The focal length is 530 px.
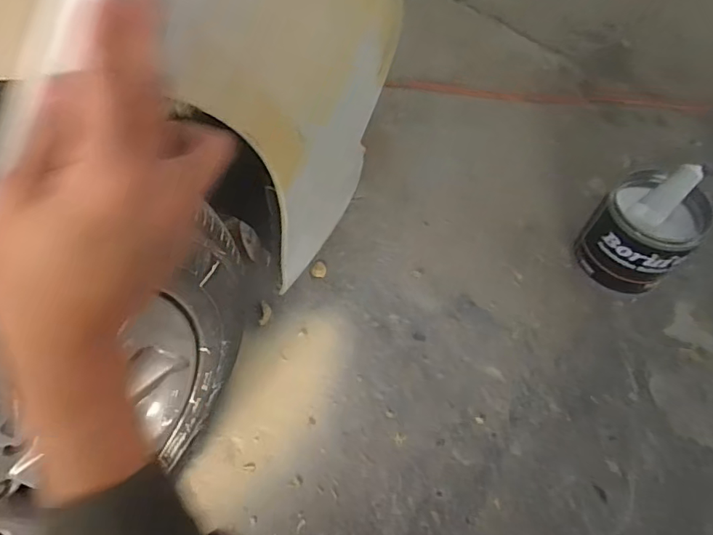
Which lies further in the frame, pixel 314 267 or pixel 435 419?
pixel 314 267

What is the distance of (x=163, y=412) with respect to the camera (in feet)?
2.016

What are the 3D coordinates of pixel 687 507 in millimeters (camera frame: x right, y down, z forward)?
(447, 326, 763)

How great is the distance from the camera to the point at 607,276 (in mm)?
917

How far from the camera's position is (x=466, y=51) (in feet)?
4.172

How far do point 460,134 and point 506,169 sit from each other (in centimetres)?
11.8

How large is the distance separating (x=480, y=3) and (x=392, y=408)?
115.0 centimetres

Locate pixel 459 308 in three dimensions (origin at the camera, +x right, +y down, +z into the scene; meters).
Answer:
(0.167, 0.068, 0.892)

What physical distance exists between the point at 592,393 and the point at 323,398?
1.350 ft

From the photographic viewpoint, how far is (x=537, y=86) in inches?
47.40

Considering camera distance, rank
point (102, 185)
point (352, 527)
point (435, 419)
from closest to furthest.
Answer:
point (102, 185)
point (352, 527)
point (435, 419)

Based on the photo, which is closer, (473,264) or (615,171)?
(473,264)

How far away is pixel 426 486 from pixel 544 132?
732 mm

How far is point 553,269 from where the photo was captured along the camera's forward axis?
970 mm

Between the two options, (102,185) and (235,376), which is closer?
(102,185)

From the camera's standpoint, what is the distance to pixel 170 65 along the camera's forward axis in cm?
24.6

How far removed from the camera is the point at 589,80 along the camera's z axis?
4.182 feet

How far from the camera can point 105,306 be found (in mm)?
215

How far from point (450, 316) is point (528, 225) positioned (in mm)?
272

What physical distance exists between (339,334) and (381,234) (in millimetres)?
213

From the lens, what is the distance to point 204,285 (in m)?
0.484

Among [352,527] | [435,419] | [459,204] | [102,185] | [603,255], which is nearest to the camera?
[102,185]

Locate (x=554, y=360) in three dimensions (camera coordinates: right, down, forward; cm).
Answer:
(32.3, 15.3, 90.6)
